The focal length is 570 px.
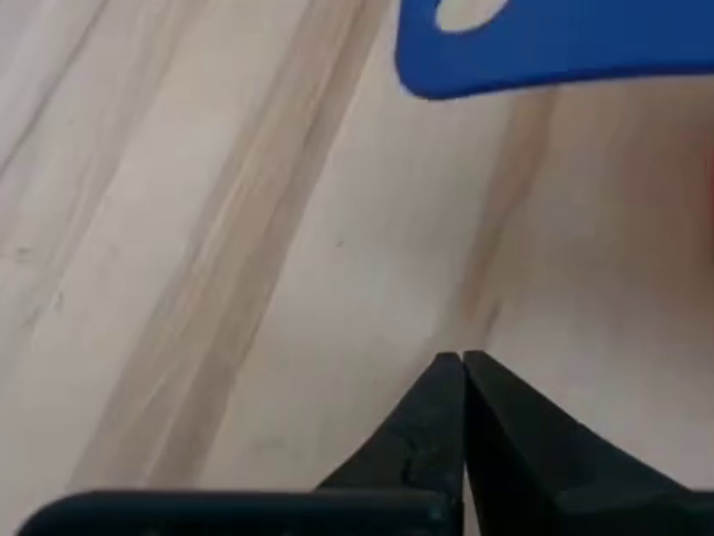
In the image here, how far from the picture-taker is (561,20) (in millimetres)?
71

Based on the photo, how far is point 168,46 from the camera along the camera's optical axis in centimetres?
15.1

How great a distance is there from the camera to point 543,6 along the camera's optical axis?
0.238 ft

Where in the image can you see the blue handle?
(662, 30)

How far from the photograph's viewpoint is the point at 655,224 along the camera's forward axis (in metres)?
0.122

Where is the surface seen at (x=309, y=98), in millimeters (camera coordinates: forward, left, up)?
(142, 11, 42)

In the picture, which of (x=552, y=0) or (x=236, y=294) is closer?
(x=552, y=0)

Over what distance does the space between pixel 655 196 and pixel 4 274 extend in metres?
0.149

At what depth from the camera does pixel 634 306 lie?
0.382ft

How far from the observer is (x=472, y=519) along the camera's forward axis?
10.6cm

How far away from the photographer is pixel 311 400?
0.117 metres

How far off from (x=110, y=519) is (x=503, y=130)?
0.121 m

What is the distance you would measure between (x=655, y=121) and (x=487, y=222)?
4.9 centimetres

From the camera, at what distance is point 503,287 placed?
12.1 cm

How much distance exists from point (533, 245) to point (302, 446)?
6.5cm

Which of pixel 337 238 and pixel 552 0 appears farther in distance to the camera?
pixel 337 238

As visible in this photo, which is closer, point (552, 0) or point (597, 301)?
point (552, 0)

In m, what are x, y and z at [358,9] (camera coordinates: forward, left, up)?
(0.150, -0.001, 0.068)
